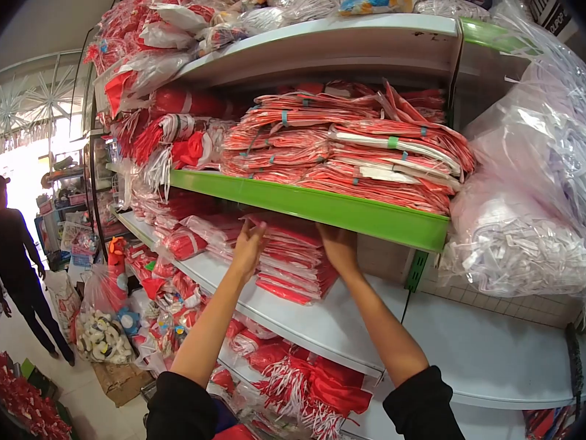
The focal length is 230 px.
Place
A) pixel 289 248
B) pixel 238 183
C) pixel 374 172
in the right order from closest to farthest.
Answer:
pixel 374 172 → pixel 238 183 → pixel 289 248

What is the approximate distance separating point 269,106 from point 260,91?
0.47 m

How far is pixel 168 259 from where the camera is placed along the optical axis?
62.4cm

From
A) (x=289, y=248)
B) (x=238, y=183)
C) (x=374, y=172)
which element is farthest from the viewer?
(x=289, y=248)

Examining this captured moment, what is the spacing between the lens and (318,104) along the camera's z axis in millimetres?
354

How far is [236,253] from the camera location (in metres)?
0.44

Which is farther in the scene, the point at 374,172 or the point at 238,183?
the point at 238,183

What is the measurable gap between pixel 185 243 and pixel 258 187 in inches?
16.92

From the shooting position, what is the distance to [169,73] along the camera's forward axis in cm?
40.5

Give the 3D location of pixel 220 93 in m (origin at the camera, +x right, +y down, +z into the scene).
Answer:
(-0.234, -0.410, 0.618)

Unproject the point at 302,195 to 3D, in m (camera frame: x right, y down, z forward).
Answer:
(0.014, -0.036, 0.330)

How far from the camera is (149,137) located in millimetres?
485

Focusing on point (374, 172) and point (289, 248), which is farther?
point (289, 248)

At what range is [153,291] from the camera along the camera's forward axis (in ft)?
3.27

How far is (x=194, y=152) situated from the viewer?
0.53 metres

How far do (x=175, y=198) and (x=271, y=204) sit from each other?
1.878ft

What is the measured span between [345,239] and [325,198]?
138 mm

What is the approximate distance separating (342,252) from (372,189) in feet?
0.42

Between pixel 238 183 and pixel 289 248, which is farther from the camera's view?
pixel 289 248

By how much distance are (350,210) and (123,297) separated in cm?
166.3

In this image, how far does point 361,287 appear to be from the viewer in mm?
355

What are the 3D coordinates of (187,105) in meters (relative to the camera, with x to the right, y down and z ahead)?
(-0.301, -0.325, 0.531)

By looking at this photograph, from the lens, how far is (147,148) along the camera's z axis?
18.51 inches
